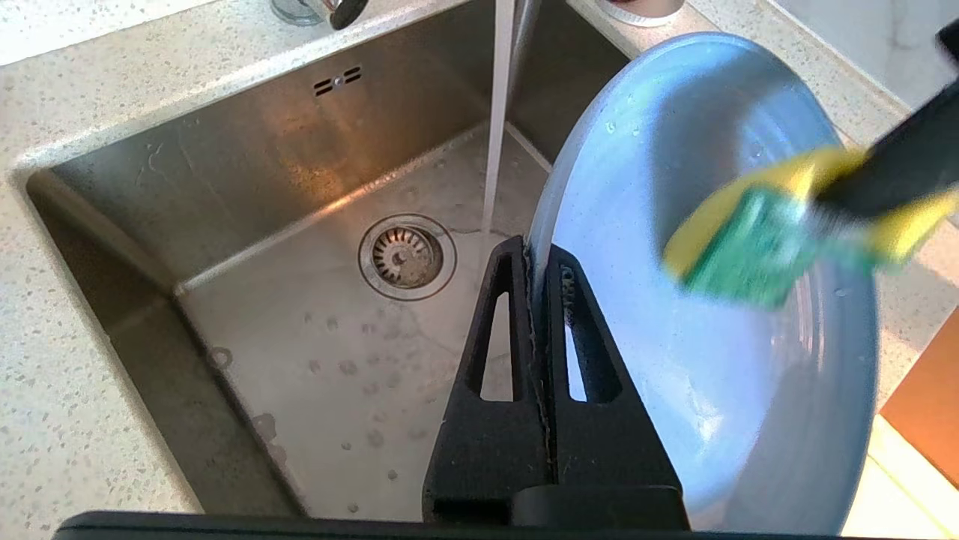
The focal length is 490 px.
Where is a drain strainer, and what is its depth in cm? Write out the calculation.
Location: (407, 250)
Opposite edges: (359, 257), (455, 257)
Apparent size = 455 - 359 = 96 px
Physical size ~ 11.9 cm
Distance = focal length * physical size / apparent size = 490 * 11.9 / 96 = 60.7 cm
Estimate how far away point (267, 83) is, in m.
0.432
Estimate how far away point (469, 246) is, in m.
0.622
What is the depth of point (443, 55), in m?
0.543
